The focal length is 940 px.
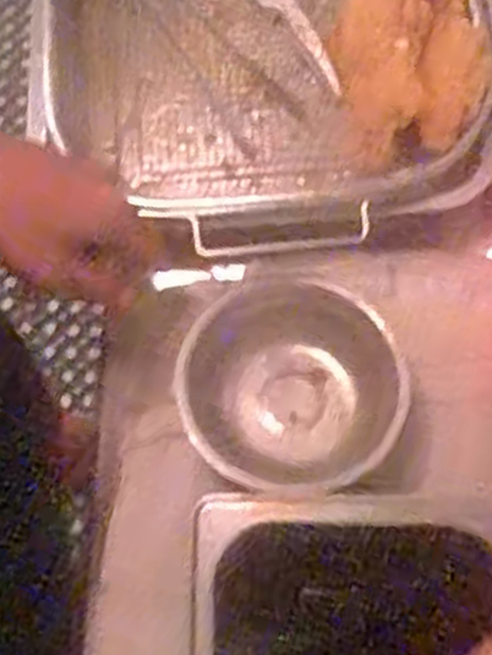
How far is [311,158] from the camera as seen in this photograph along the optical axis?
2.017 feet

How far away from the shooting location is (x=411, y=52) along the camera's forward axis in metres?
0.580

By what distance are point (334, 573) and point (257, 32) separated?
35.8 cm

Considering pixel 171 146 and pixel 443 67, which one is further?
pixel 171 146

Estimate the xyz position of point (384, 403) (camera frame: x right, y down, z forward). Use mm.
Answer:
(84, 44, 581)

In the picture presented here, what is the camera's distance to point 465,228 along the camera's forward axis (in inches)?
23.25

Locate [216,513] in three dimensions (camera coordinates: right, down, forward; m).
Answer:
(-0.017, 0.105, 0.567)

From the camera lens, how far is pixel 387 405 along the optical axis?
580 mm

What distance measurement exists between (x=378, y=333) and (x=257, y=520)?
13.0 centimetres

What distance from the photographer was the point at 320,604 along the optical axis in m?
0.562

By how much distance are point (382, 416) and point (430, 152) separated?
16.3 cm

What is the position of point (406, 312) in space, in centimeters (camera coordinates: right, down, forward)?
(10.6, -1.1, 62.2)

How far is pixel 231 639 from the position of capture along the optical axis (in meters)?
0.564

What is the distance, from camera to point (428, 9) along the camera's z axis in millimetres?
567

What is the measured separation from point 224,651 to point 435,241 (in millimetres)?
272

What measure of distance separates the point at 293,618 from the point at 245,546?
0.047 m

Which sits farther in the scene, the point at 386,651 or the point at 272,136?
the point at 272,136

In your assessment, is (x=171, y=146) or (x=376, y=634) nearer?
(x=376, y=634)

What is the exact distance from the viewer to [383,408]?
0.580m

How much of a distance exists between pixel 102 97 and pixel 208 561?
0.317 m

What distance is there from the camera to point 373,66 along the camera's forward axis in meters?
0.602
